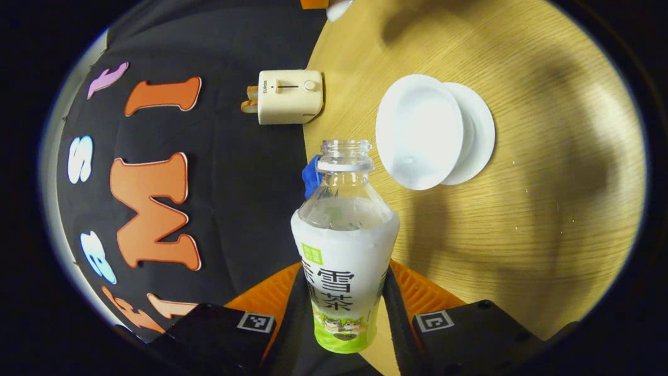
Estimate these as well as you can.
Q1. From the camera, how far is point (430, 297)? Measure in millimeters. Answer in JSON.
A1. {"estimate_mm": 81}

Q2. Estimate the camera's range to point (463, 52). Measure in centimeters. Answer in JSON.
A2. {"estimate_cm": 8.9}

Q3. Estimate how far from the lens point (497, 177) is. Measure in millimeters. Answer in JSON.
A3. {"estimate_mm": 98}

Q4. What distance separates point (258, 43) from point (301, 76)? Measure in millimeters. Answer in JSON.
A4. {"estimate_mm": 350}

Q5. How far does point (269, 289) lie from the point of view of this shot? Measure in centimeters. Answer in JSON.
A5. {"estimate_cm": 9.7}

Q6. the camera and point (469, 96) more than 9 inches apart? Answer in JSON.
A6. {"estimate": false}

